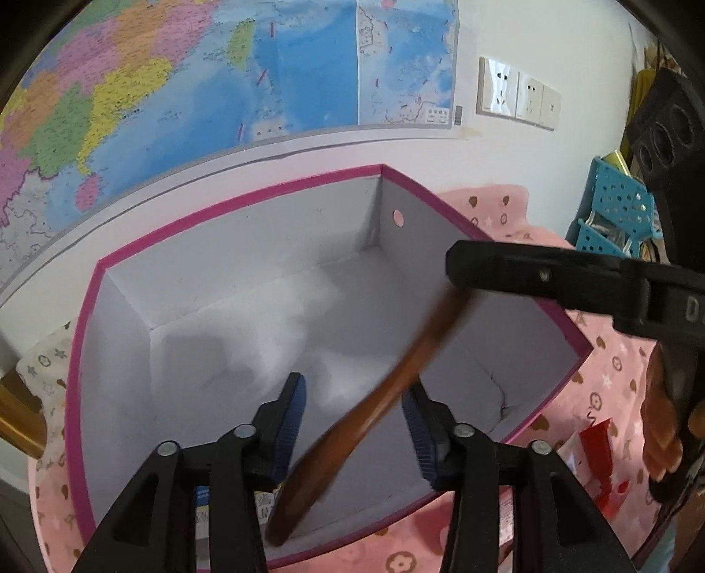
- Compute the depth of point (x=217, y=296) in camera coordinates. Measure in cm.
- Its depth is about 26 centimeters.
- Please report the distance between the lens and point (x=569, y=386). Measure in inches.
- The depth is 8 inches.
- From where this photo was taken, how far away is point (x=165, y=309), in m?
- I'd estimate 0.23 meters.
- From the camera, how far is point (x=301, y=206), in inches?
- Point (x=301, y=206) sits about 9 inches away.
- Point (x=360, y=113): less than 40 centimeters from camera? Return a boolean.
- true
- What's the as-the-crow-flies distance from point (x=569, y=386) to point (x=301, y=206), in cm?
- 31 centimeters
